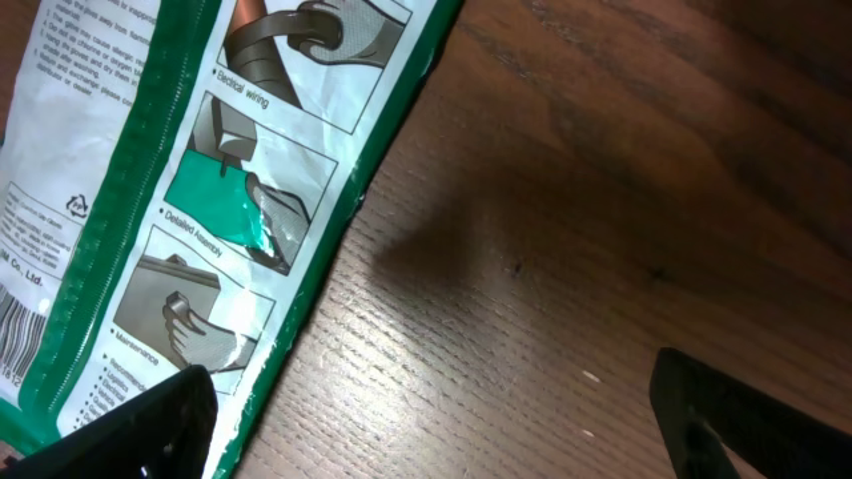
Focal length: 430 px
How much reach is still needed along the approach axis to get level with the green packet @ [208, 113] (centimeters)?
6cm
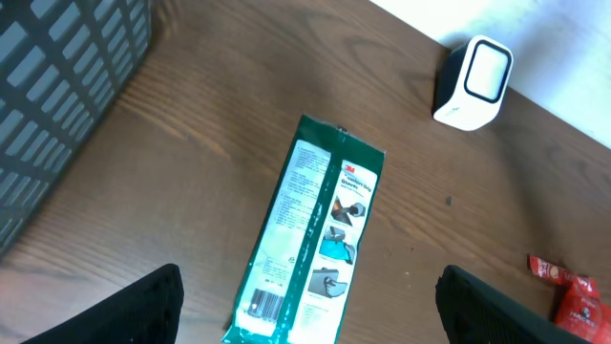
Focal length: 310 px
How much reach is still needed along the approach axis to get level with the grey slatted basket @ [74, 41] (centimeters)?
15cm
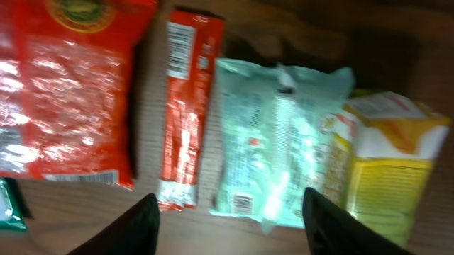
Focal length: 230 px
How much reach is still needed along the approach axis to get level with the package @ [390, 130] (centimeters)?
3cm
